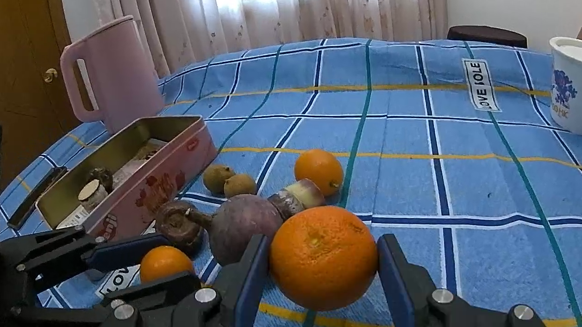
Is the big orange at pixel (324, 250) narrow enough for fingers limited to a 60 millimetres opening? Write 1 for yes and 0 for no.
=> 1
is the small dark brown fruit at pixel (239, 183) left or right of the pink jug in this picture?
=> right
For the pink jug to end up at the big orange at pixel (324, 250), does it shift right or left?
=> right
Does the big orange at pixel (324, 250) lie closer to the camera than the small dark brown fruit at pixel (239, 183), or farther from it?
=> closer
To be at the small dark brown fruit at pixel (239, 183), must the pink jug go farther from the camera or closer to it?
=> closer
